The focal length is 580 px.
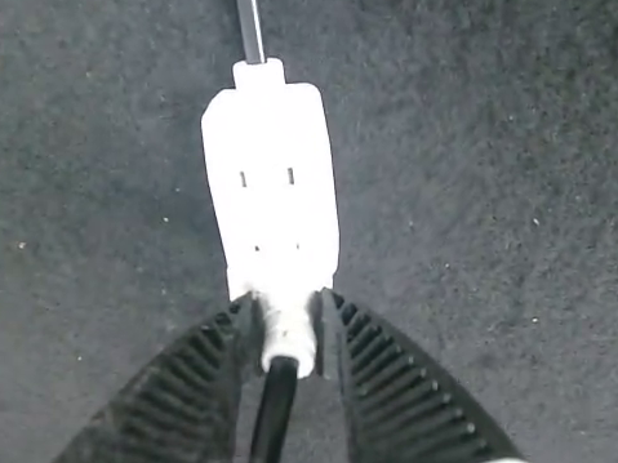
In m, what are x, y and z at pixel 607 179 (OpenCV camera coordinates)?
(0.083, -0.014, 0.162)

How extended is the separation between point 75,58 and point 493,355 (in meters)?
0.153

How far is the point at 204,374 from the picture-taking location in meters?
0.104

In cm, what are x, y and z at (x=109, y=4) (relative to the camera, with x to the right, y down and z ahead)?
(-4.7, -5.3, 13.9)

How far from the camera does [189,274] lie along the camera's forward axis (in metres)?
0.176

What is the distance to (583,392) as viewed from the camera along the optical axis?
0.203 metres

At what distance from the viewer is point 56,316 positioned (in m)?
0.183

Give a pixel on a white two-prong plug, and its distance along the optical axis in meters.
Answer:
[289,339], 0.128 meters

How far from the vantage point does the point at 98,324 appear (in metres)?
0.185

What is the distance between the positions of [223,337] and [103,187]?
7.1 cm

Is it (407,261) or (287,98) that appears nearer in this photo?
(287,98)

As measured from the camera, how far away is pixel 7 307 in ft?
0.595

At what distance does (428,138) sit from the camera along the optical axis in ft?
0.510

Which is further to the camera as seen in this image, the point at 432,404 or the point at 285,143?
the point at 285,143

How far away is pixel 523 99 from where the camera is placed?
150 mm

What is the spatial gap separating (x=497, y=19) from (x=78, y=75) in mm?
103

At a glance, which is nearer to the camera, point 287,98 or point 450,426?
point 450,426

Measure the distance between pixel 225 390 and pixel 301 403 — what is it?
0.108 meters

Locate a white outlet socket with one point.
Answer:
(271, 194)
